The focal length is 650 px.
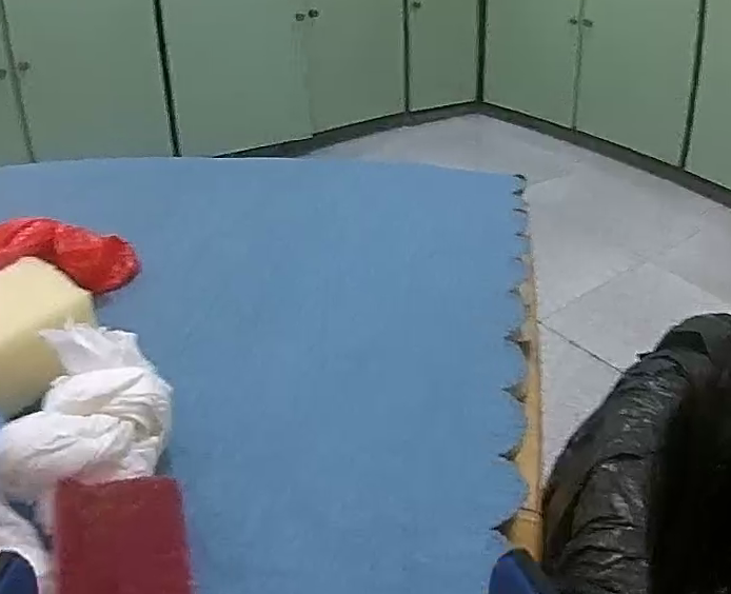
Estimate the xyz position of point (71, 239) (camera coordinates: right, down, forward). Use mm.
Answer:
(-154, -34, 318)

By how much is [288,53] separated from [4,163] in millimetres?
921

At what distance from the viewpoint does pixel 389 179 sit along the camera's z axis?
469 mm

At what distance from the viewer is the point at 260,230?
0.399 metres

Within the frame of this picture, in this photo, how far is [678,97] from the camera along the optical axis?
1905 millimetres

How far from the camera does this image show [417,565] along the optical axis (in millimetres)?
190

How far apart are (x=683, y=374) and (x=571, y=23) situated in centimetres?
223.2

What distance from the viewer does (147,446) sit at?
0.217 m

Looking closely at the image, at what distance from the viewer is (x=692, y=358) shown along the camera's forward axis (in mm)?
248

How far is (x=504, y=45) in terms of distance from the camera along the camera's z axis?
2.384 m

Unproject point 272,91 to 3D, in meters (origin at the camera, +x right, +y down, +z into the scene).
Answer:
(-0.274, -0.653, 1.953)

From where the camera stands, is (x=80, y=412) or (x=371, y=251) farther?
(x=371, y=251)

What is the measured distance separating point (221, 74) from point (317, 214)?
157.8 cm

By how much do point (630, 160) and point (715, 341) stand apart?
6.946 ft

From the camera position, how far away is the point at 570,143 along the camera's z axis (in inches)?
90.16

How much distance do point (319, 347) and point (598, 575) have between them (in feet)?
0.540

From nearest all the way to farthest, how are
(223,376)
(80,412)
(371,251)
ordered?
(80,412) → (223,376) → (371,251)

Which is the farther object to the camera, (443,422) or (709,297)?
(709,297)

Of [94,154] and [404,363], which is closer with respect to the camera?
[404,363]

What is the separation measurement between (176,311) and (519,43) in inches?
92.79

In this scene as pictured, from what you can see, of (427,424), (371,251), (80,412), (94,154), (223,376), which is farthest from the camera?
(94,154)

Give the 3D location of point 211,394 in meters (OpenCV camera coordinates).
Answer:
(-0.064, 0.040, 0.261)

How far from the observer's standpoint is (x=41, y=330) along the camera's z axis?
24.3 centimetres
